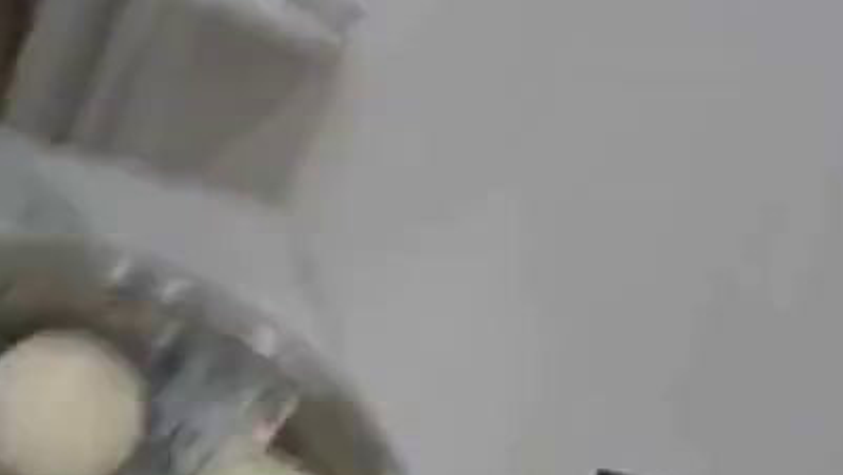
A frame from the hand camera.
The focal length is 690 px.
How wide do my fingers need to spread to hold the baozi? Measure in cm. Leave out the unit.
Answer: 6.9
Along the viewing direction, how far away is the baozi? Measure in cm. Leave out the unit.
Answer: 28.6
